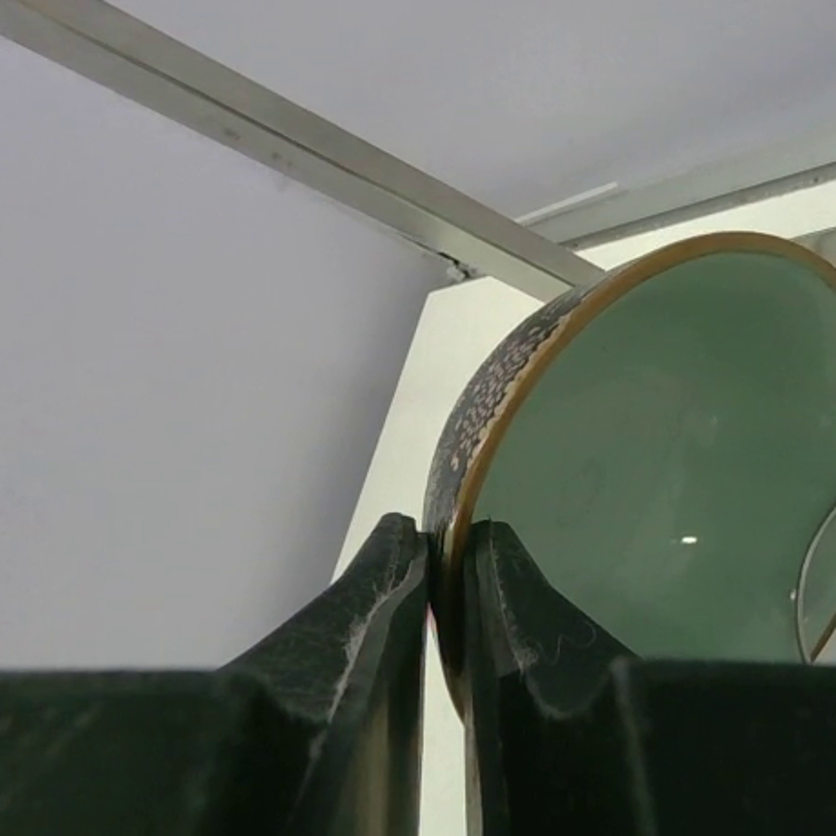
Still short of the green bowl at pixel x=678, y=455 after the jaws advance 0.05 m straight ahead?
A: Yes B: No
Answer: B
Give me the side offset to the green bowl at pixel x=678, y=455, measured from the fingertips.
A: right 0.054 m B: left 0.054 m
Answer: A
